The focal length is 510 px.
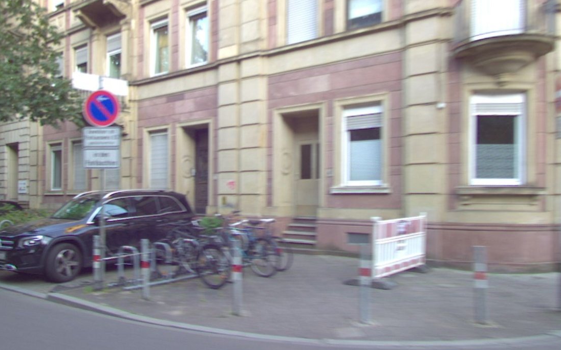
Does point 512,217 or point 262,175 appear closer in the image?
point 512,217

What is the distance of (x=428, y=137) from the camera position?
10.9 meters

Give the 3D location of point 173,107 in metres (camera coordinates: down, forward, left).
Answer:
(-2.04, 15.55, 3.32)

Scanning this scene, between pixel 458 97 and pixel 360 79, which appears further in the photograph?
pixel 360 79

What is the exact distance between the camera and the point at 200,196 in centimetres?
1570

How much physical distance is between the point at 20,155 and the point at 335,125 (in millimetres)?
15069

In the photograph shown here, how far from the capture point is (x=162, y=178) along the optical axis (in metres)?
15.9

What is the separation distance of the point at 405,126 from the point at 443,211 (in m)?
1.91

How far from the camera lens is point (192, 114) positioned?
592 inches

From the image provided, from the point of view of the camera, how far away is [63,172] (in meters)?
19.0

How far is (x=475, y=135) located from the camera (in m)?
10.8

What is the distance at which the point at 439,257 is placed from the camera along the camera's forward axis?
1055cm

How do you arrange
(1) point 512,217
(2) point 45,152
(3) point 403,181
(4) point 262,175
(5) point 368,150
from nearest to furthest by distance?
(1) point 512,217, (3) point 403,181, (5) point 368,150, (4) point 262,175, (2) point 45,152

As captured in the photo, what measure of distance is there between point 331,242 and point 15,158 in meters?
16.8

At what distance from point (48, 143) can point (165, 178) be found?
23.0ft

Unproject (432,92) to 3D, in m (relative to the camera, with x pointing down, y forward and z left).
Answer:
(-1.62, 10.86, -3.05)

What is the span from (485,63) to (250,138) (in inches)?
226

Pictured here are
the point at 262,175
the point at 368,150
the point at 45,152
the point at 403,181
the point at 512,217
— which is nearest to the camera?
the point at 512,217

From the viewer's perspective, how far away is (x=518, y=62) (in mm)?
10298

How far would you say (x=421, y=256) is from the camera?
1013 centimetres

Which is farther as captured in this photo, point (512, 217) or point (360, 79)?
point (360, 79)

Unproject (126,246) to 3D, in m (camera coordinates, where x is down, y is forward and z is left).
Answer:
(1.11, 7.94, 2.47)

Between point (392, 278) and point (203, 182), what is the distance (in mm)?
7848
